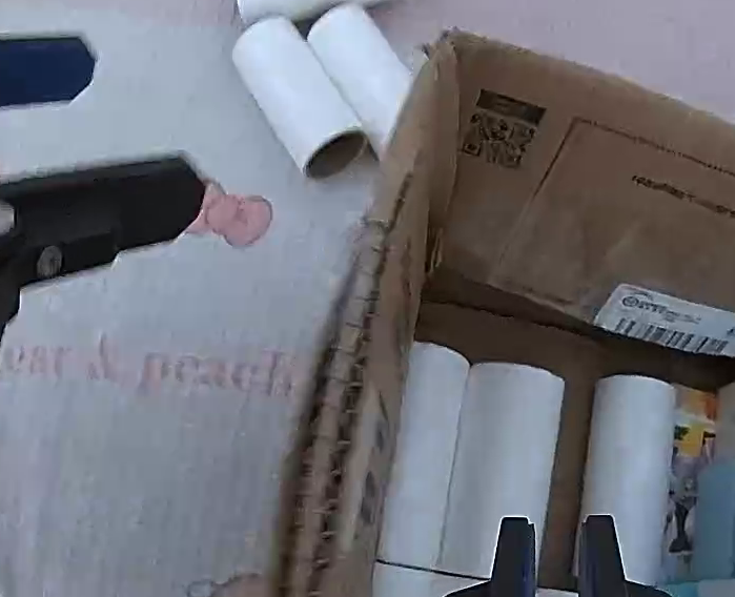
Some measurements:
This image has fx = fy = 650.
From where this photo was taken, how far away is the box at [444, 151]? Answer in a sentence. It's about 0.184 meters away.
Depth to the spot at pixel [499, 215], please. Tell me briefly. About 0.213 meters from the camera.
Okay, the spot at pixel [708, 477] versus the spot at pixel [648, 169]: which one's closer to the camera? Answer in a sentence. The spot at pixel [648, 169] is closer.
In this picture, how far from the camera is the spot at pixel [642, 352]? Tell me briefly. 0.258 meters, roughly.
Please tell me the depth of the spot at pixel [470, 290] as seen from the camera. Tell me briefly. Depth: 0.253 meters.
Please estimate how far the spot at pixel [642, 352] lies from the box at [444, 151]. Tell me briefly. About 0.138 meters.
